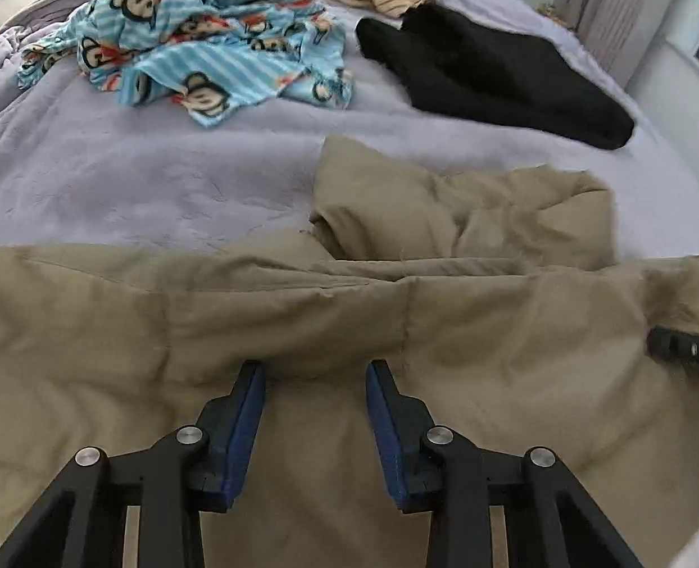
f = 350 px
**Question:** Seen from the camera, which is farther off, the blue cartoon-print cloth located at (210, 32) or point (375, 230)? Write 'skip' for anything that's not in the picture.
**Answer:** Farther: the blue cartoon-print cloth located at (210, 32)

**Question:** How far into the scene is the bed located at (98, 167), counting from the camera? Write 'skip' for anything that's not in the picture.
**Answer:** Estimated at 21.6cm.

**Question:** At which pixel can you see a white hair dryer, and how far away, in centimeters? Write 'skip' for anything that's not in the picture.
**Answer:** skip

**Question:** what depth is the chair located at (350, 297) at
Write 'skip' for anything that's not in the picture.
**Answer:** skip

